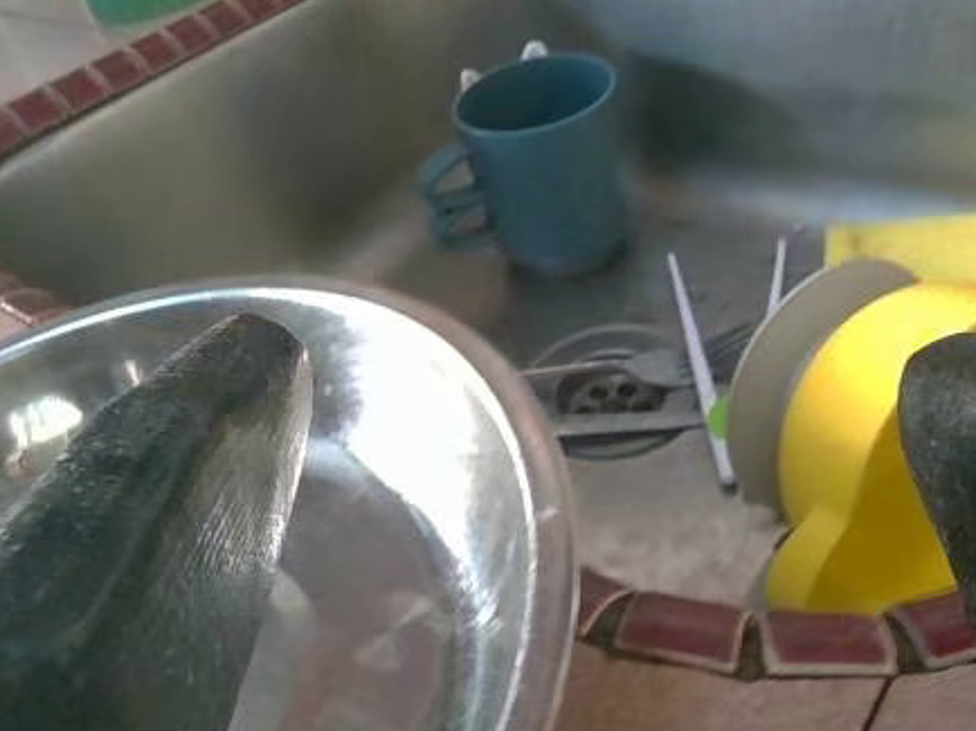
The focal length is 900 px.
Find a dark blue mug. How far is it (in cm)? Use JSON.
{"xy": [534, 158], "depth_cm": 42.4}
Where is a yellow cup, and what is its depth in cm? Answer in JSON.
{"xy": [851, 426], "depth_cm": 25.5}
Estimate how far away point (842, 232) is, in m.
0.42
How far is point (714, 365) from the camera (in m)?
0.41
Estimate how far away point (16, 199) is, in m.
0.36
